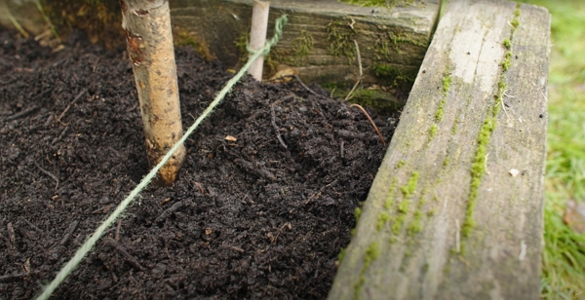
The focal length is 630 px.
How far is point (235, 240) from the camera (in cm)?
47.3
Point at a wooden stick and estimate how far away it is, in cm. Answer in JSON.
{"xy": [370, 121], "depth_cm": 53.5}
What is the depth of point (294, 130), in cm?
52.7
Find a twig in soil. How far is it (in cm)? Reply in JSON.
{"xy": [361, 71], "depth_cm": 58.7}
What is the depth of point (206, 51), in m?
0.630
